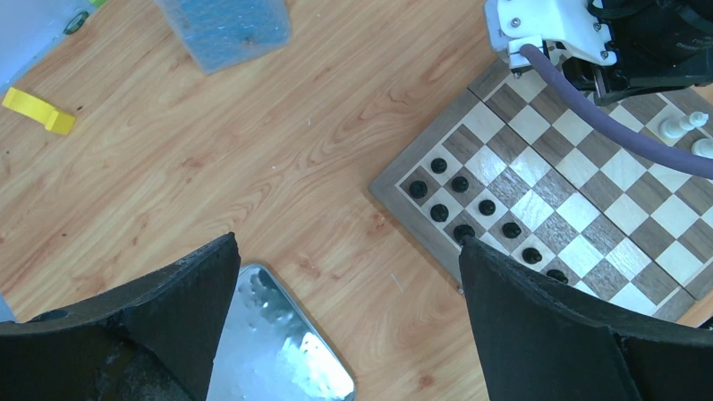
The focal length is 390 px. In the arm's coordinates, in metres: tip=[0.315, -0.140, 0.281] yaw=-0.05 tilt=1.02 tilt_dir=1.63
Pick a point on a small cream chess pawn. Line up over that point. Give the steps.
Small cream chess pawn: pixel (673, 128)
Spot straight below the gripper: (389, 245)
Error right in the image ≈ 0.266 m
Error up in the image ≈ 0.112 m
Image right, in the arm's axes = (cos(yaw), sin(yaw)) = (cos(-0.05), sin(-0.05)) = (0.999, -0.050)
Image up, in the arm's axes = (-sin(yaw), cos(yaw)) = (0.050, 0.999)
Move = error right · image right + error up · image up = 0.266 · (0.999, -0.050) + 0.112 · (0.050, 0.999) = (0.271, 0.099) m
Target = tip + move = (0.315, -0.140) + (0.271, 0.099) = (0.586, -0.041) m
Length of the move = √(0.271² + 0.099²) = 0.289 m
Lined up to begin with (within 0.02 m)? 0.289 ≥ 0.02, so no
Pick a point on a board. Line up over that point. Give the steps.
Board: pixel (617, 217)
Spot straight below the gripper: (389, 245)
Error right in the image ≈ 0.216 m
Error up in the image ≈ 0.030 m
Image right, in the arm's axes = (cos(yaw), sin(yaw)) = (cos(-0.05), sin(-0.05)) = (0.999, -0.050)
Image up, in the arm's axes = (-sin(yaw), cos(yaw)) = (0.050, 0.999)
Move = error right · image right + error up · image up = 0.216 · (0.999, -0.050) + 0.030 · (0.050, 0.999) = (0.217, 0.019) m
Target = tip + move = (0.315, -0.140) + (0.217, 0.019) = (0.532, -0.121) m
Length of the move = √(0.217² + 0.019²) = 0.218 m
Lined up to begin with (within 0.02 m)? 0.218 ≥ 0.02, so no
